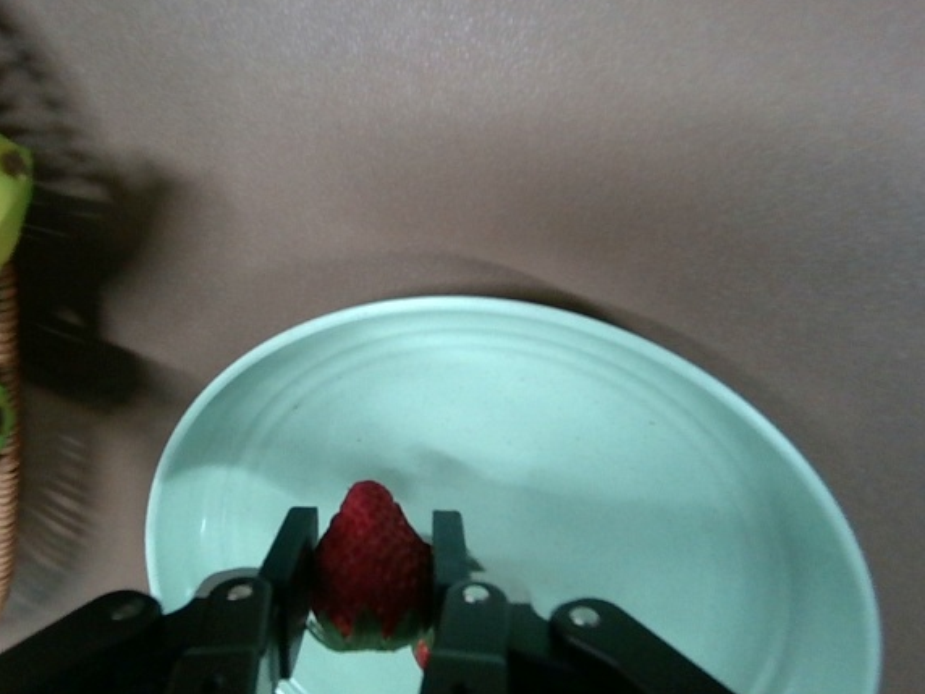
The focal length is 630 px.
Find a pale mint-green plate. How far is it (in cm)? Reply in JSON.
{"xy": [607, 471], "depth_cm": 17.0}
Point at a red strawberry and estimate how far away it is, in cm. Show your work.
Position in the image: (372, 563)
Endpoints: (370, 647), (375, 482)
Apparent size = √((375 - 370)² + (647 - 482)²) = 165 px
Physical size ≈ 3.6 cm
Distance = focal length · physical size / apparent size = 630 · 3.6 / 165 = 13.7 cm
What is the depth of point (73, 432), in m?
0.218
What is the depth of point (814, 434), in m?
0.158
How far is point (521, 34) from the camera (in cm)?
14.5
